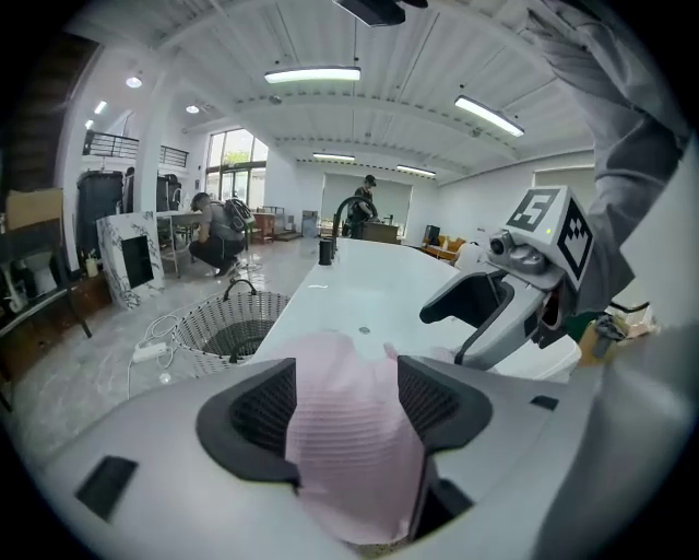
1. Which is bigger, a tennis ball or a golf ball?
A tennis ball.
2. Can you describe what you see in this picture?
A gripper holds a piece of pink fabric by a white table, with a second gripper to the right, a wicker basket on the floor and two people further back in a bright room.
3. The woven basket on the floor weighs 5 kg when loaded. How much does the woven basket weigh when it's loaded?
The woven basket weighs 5 kg when loaded.
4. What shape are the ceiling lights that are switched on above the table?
Long and rectangular.
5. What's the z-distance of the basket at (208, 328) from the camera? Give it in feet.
1.6 feet
